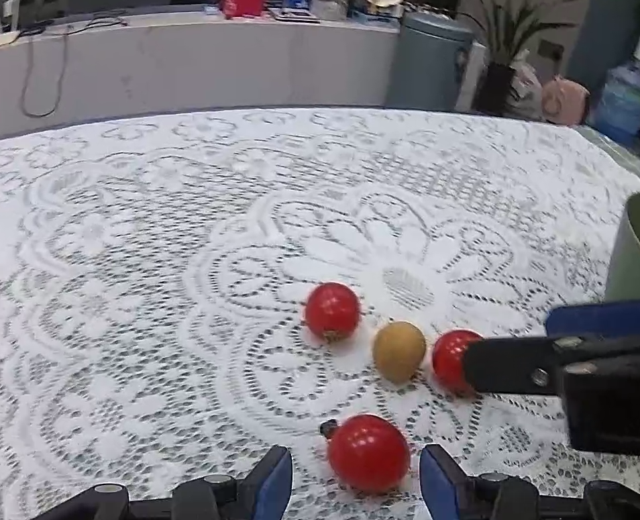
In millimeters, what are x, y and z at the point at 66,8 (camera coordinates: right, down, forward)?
(-903, -930, 1463)

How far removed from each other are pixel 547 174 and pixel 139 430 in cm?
46.6

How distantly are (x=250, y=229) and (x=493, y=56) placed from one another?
199.9 cm

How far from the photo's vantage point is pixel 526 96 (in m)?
2.032

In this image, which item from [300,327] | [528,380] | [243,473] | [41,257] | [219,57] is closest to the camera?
[528,380]

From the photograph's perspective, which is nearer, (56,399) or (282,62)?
(56,399)

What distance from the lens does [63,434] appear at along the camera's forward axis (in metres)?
0.186

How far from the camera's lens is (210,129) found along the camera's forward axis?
45.3 centimetres

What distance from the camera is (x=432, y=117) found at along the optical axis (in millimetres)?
565

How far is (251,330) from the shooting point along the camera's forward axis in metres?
0.250

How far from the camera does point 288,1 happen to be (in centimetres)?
169.7

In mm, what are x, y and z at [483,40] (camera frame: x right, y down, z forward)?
(679, -976, 1950)

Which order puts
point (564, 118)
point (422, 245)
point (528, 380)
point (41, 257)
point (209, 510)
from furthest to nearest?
point (564, 118), point (422, 245), point (41, 257), point (528, 380), point (209, 510)

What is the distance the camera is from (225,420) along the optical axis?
0.672ft

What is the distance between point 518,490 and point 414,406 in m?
0.137

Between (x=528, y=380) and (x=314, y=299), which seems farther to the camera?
(x=314, y=299)

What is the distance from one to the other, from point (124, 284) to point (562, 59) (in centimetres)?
262.1

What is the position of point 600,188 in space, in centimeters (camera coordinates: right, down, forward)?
(30.6, -9.0, 49.1)

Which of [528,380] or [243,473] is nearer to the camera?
[528,380]

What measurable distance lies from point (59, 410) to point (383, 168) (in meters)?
0.322

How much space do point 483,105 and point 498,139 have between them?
1.635 m

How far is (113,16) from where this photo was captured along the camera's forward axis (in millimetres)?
1482

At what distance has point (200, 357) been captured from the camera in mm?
232
